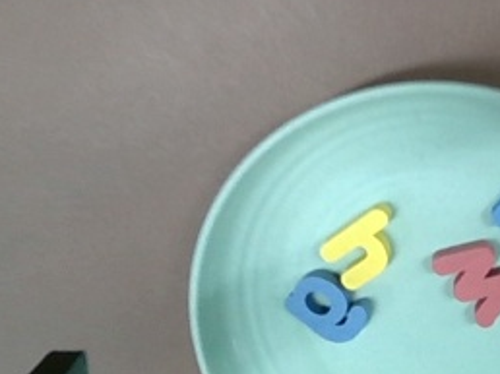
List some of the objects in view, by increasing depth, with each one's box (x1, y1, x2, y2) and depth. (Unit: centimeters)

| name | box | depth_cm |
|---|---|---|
| yellow letter | [320, 203, 393, 291] | 30.4 |
| blue letter | [285, 271, 370, 343] | 31.9 |

